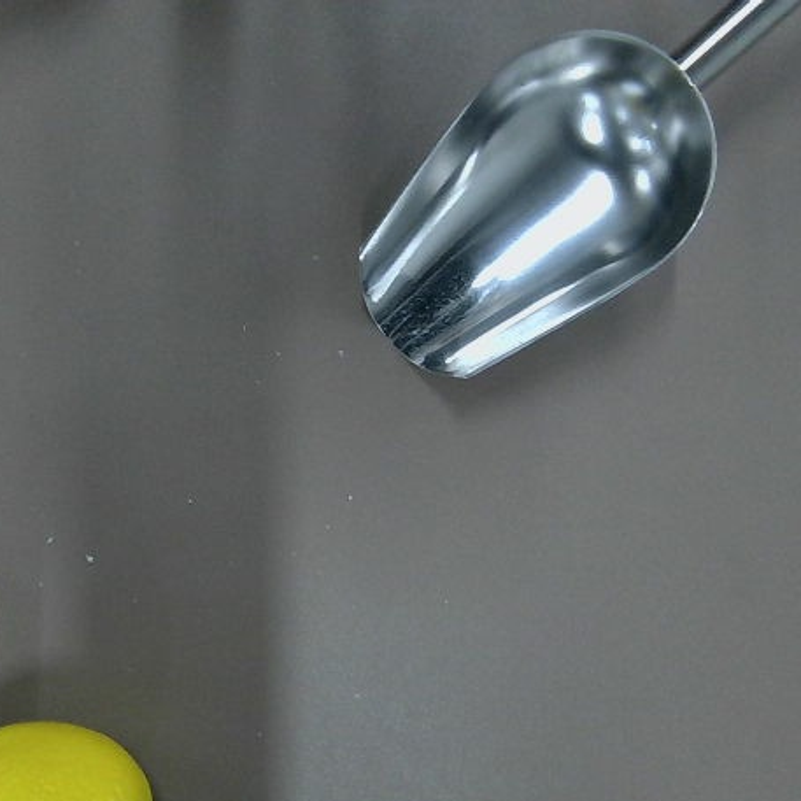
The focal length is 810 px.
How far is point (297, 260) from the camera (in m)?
0.355
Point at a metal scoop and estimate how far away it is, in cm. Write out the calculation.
Position in the image: (547, 204)
Edges: (498, 74), (674, 250)
Span in pixels = sqrt((674 - 498)**2 + (250 - 74)**2) = 249 px
Real span ~ 9.7 cm
Depth = focal length * real span / span in pixels = 810 * 9.7 / 249 = 31.6 cm
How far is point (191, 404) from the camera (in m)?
0.358
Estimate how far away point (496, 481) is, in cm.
35.3
